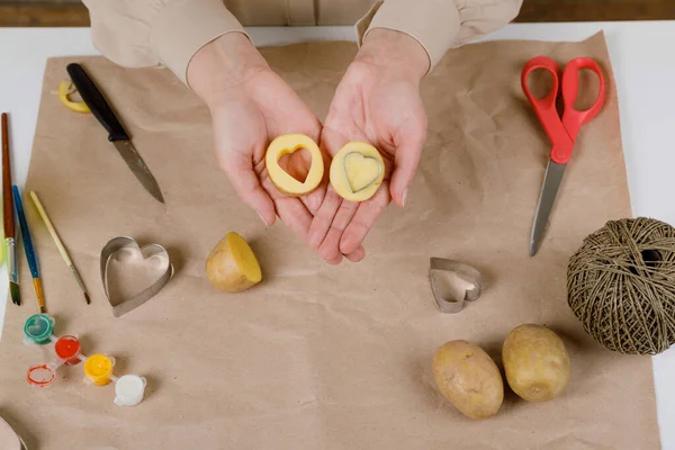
**Question:** Estimate depth: the metal heart cookie cutter seen at (145, 255).
**Answer:** approx. 116.6cm

**Question:** how far away is the paring knife seen at (113, 128) from the camera in this shot
**Answer:** approx. 122.6cm

**Question:** From the camera, how far is the scissors seen at (559, 126)?
**Answer:** approx. 121.8cm

**Question:** how far the paring knife seen at (113, 128) from the small potato seen at (468, 379)
**Answer:** approx. 48.9cm

**Question:** Distance of the metal heart cookie cutter seen at (145, 255) relative to the scissors seen at (559, 126)?
**Answer:** approx. 47.6cm

